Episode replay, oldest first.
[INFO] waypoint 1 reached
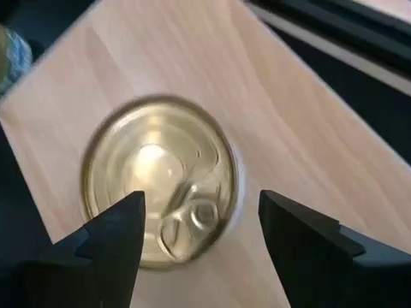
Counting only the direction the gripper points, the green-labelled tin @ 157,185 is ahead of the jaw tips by 0.027 metres.
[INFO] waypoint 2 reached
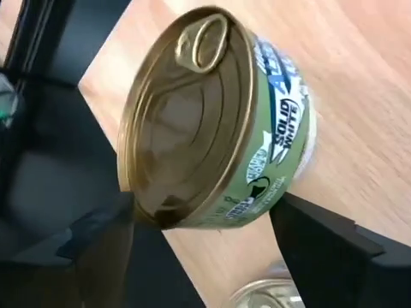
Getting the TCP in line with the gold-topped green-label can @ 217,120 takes 0.001 metres to the right and 0.036 metres up.
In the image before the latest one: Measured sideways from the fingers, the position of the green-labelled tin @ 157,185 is 0.022 metres to the left.
